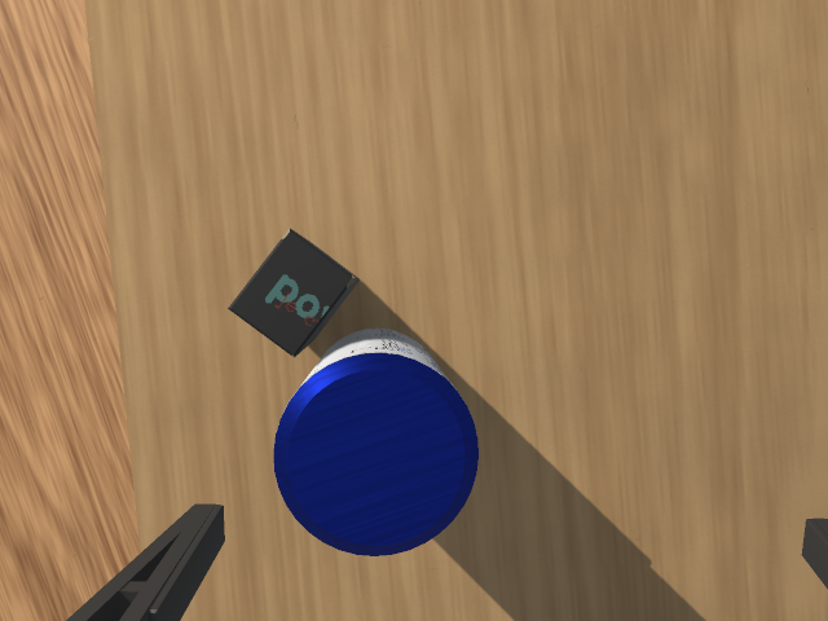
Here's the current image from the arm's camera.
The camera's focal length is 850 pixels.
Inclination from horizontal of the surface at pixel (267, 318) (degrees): 0
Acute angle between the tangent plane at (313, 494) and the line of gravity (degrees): 90
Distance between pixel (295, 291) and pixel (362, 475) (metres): 0.071
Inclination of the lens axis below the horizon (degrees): 87
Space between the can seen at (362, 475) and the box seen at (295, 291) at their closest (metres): 0.007
